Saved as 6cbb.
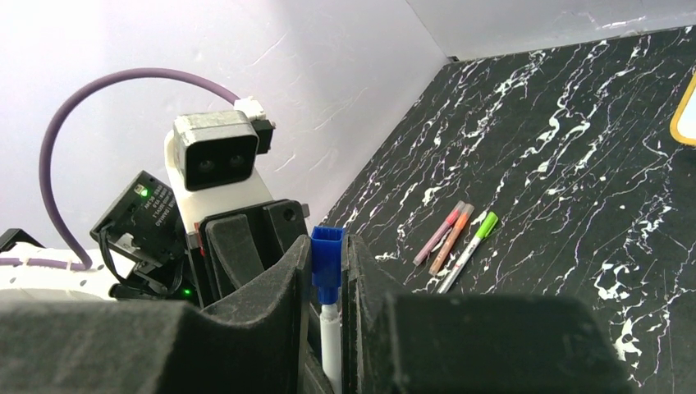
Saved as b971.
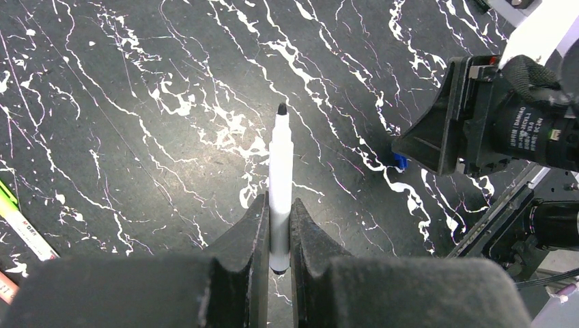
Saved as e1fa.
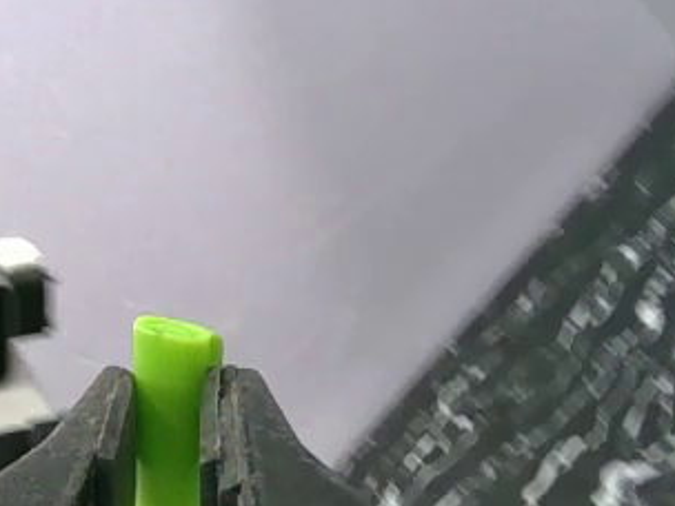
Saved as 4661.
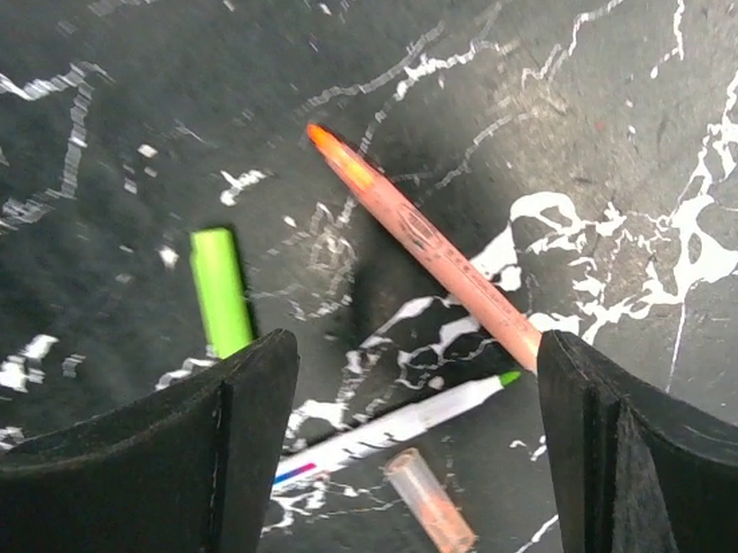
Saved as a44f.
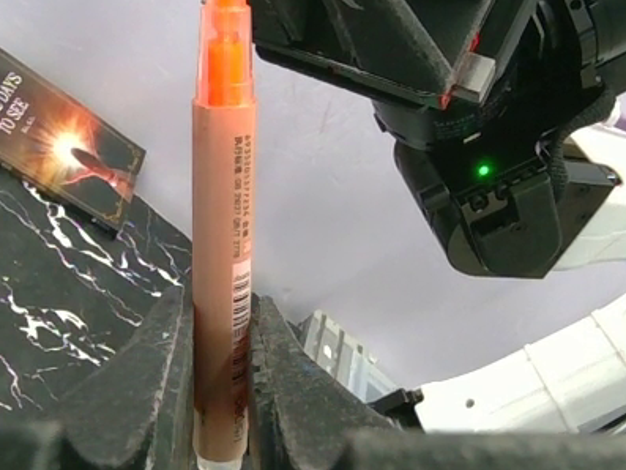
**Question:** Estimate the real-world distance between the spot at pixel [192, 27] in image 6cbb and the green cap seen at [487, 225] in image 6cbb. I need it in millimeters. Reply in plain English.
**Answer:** The distance from the spot at pixel [192, 27] in image 6cbb to the green cap seen at [487, 225] in image 6cbb is 628 mm.

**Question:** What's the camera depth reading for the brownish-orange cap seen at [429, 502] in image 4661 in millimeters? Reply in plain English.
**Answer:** From the look of it, the brownish-orange cap seen at [429, 502] in image 4661 is 198 mm from the camera.

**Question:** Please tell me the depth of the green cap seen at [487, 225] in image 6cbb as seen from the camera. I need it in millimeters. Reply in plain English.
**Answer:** The range from the camera to the green cap seen at [487, 225] in image 6cbb is 483 mm.

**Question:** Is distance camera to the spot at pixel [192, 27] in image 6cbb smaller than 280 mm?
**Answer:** No

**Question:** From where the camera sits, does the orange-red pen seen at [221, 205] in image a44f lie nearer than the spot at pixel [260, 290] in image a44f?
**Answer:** Yes

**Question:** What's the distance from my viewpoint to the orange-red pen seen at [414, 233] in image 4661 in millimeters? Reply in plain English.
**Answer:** The distance between the lens and the orange-red pen seen at [414, 233] in image 4661 is 176 mm.

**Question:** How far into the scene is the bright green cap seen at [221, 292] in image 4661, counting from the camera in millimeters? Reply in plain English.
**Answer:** Measured from the camera, the bright green cap seen at [221, 292] in image 4661 is 192 mm away.

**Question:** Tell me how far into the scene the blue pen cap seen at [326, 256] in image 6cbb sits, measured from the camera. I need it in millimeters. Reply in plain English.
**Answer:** The blue pen cap seen at [326, 256] in image 6cbb lies at roughly 141 mm from the camera.

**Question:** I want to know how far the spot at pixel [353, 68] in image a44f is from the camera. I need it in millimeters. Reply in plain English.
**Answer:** The range from the camera to the spot at pixel [353, 68] in image a44f is 162 mm.

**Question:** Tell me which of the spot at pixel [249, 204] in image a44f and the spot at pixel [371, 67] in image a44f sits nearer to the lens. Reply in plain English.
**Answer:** Between the spot at pixel [371, 67] in image a44f and the spot at pixel [249, 204] in image a44f, the nearer to the camera turns out to be the spot at pixel [249, 204] in image a44f.

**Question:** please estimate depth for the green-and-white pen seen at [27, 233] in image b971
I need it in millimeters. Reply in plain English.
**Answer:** Looking through the camera, the green-and-white pen seen at [27, 233] in image b971 is about 237 mm away.

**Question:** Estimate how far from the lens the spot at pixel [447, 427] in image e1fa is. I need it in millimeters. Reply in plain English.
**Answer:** From where the picture was taken, the spot at pixel [447, 427] in image e1fa is about 728 mm away.

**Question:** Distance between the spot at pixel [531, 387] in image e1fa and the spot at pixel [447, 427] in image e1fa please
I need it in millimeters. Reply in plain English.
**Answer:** The straight-line distance between the spot at pixel [531, 387] in image e1fa and the spot at pixel [447, 427] in image e1fa is 72 mm.

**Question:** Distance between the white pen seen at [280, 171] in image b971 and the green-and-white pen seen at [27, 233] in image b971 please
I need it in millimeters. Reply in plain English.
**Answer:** The 3D distance between the white pen seen at [280, 171] in image b971 and the green-and-white pen seen at [27, 233] in image b971 comes to 248 mm.

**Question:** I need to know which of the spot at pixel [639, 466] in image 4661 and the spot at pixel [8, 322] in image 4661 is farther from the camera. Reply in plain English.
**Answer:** Ranking the spot at pixel [639, 466] in image 4661 and the spot at pixel [8, 322] in image 4661 by depth, the farther comes out as the spot at pixel [8, 322] in image 4661.

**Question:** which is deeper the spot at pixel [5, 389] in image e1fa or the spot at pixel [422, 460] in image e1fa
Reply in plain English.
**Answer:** Seen from the camera, of the spot at pixel [5, 389] in image e1fa and the spot at pixel [422, 460] in image e1fa the further one is the spot at pixel [422, 460] in image e1fa.

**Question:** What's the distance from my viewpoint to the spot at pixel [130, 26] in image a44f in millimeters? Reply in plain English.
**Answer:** The depth of the spot at pixel [130, 26] in image a44f is 685 mm.

